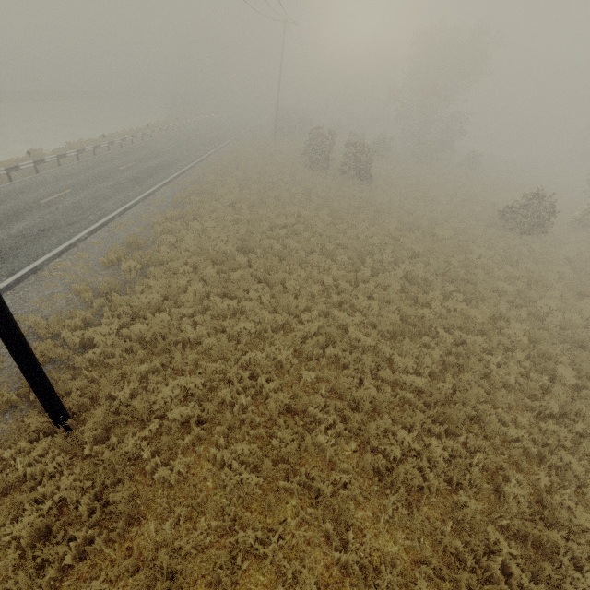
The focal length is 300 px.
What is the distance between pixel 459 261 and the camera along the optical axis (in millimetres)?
15078

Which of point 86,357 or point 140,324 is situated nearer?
point 86,357

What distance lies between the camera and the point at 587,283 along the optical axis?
13.9 meters

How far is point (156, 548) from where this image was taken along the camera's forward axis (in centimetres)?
498

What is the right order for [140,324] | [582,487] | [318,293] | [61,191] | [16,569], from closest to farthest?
[16,569] < [582,487] < [140,324] < [318,293] < [61,191]

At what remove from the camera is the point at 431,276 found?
12953 millimetres

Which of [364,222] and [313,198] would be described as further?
[313,198]

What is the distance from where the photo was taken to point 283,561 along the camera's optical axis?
5.01 meters

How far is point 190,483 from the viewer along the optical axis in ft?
19.1

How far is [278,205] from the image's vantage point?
61.5 ft

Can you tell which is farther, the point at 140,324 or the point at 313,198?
the point at 313,198

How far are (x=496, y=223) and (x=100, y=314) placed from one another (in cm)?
2301

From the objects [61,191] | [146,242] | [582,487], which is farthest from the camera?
[61,191]

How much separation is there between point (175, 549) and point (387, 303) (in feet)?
31.0

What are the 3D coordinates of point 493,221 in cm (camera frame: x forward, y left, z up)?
(2072, -1395, 515)

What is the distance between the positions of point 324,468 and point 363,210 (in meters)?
16.7

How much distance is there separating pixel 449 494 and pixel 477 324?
620cm

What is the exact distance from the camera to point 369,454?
638 centimetres

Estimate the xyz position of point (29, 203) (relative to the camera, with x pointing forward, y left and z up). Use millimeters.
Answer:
(14578, 13098, 4533)

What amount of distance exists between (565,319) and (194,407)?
44.4ft
